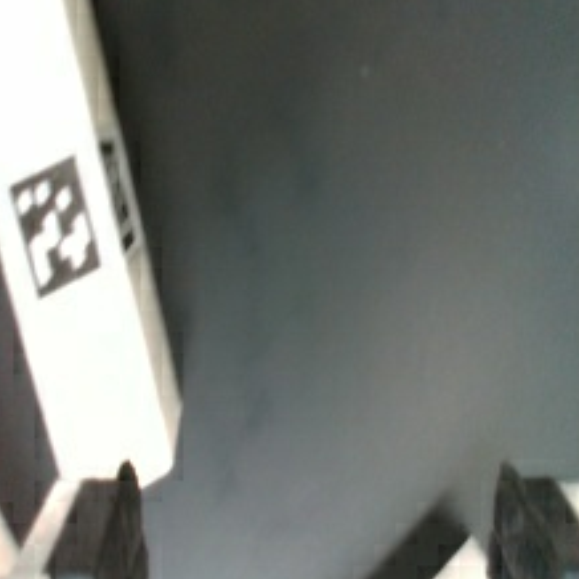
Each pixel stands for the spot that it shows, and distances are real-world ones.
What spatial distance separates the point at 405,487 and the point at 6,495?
155 mm

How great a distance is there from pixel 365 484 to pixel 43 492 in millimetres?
124

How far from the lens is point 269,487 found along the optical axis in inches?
6.68

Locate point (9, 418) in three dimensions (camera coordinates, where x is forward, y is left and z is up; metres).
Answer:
(0.152, 0.100, -0.026)

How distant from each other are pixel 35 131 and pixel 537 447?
0.202 meters

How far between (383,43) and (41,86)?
11.1 cm

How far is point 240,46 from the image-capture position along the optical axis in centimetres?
14.7

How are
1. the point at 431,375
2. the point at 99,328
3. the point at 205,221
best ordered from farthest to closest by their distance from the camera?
1. the point at 431,375
2. the point at 205,221
3. the point at 99,328

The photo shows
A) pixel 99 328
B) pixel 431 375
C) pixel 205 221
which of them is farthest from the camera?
pixel 431 375

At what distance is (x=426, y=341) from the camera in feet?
0.563

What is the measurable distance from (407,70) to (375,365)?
2.58 inches

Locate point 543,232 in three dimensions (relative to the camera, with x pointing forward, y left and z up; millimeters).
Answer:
(173, -105, 13)

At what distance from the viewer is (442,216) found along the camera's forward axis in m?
0.166

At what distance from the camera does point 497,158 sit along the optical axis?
6.54 inches

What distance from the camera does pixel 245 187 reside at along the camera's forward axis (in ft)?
0.504

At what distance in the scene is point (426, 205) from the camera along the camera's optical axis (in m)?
0.164

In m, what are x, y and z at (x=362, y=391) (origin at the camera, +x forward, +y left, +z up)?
(0.170, -0.030, -0.023)

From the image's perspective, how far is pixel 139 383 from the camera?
12.7cm

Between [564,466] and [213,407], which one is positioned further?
[564,466]

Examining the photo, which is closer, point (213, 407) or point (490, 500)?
point (213, 407)

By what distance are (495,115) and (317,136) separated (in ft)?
0.233

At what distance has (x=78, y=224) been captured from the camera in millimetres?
119
